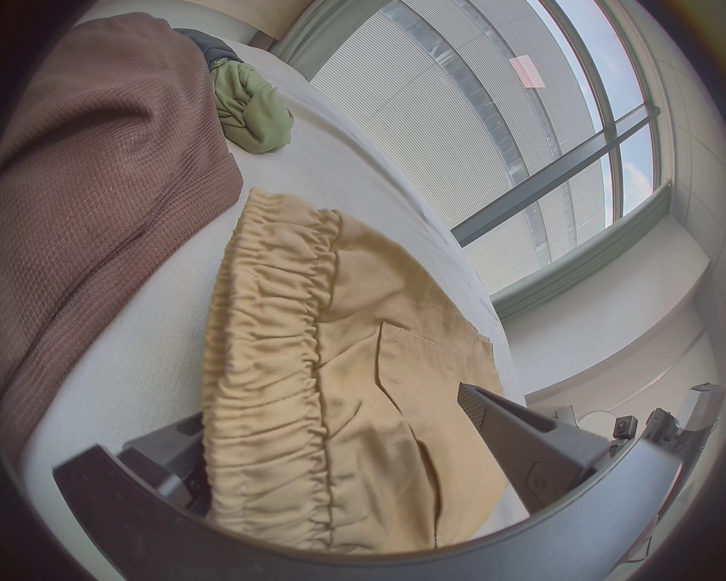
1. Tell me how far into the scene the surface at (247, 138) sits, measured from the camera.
Somewhere near 126 mm.
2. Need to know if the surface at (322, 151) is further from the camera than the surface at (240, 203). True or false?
True.
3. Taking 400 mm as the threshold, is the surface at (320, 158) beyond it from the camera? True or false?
False.
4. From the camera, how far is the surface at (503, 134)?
Looks like 818 mm.
